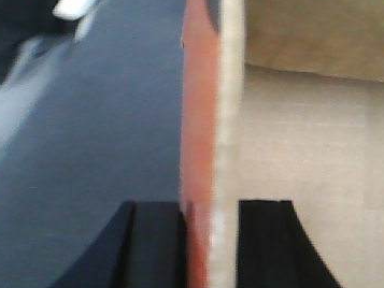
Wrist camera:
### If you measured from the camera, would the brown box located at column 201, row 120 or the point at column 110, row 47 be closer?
The brown box located at column 201, row 120

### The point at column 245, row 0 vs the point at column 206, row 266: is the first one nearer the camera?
No

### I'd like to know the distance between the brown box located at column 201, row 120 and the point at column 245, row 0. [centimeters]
5.0 cm

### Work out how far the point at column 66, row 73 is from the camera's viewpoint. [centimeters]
60.5 cm

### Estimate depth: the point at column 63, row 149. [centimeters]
53.1 cm

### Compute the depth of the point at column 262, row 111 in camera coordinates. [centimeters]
21.3 cm

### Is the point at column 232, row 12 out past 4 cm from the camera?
Yes

